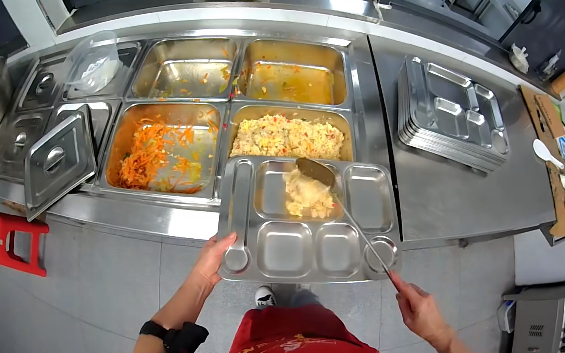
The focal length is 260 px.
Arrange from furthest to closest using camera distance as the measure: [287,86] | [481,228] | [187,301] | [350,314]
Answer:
1. [350,314]
2. [287,86]
3. [481,228]
4. [187,301]

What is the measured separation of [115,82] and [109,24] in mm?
378

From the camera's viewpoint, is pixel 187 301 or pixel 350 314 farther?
pixel 350 314

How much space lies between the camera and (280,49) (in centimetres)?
77.1

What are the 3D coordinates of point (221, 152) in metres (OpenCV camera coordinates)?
(-0.146, -0.056, 0.602)

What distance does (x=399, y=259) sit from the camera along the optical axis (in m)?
0.472

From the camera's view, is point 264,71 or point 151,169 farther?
point 264,71

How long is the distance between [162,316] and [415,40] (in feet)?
3.565

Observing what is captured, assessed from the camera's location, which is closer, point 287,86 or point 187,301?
point 187,301

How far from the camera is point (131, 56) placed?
0.728 m

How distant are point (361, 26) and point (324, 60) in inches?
8.14

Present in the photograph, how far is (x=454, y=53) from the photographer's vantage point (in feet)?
2.575

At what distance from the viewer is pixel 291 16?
0.759 m

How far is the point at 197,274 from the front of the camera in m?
0.430

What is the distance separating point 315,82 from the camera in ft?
2.651

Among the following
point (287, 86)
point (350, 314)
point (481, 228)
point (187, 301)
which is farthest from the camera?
point (350, 314)

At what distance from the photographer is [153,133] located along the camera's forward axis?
0.701m

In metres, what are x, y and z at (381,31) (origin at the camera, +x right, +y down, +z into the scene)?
(0.345, -0.517, 0.753)

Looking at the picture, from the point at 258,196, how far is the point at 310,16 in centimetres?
64.9

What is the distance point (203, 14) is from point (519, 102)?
5.991 ft

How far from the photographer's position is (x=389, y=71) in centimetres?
73.3

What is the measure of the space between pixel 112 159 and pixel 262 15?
0.661 m

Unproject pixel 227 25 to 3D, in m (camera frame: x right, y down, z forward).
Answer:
(-0.198, -0.517, 0.759)
